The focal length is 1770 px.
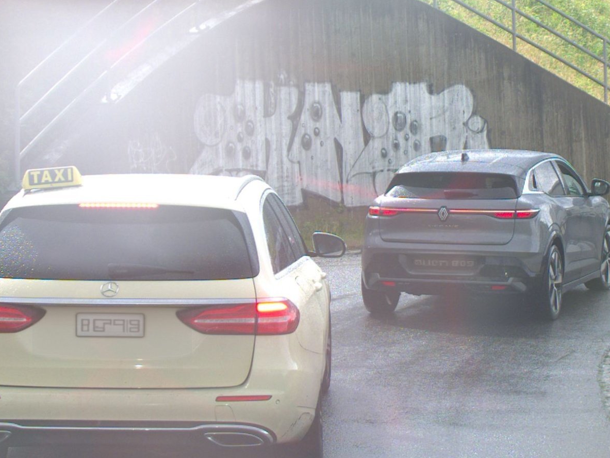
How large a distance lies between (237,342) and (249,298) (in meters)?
0.21

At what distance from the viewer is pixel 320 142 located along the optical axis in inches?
1023

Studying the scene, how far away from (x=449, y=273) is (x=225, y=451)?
8046mm

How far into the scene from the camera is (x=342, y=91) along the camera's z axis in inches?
1037

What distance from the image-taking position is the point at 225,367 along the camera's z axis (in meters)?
7.65

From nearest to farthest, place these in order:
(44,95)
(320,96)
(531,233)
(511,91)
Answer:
(531,233) → (44,95) → (320,96) → (511,91)

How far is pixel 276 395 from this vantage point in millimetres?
7606

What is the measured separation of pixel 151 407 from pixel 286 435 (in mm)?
605

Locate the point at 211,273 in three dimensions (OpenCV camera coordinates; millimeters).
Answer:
(-407, 195, 7731)

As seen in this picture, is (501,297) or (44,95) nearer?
(501,297)

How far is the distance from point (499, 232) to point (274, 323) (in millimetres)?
8018

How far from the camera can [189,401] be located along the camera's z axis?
24.9ft

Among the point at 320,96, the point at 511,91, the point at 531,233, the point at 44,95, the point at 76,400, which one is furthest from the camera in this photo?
the point at 511,91

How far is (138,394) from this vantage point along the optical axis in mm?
7629

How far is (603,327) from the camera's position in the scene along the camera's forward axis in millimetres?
15484

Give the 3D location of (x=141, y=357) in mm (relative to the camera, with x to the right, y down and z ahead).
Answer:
(-707, 548, 7627)

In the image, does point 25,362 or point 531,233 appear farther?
point 531,233

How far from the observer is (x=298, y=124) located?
84.0ft

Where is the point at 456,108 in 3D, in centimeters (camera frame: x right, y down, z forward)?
(241, -190, 2818)

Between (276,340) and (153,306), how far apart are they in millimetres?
553

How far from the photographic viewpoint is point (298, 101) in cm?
2564

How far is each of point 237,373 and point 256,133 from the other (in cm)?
1738

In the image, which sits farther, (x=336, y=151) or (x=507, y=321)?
(x=336, y=151)
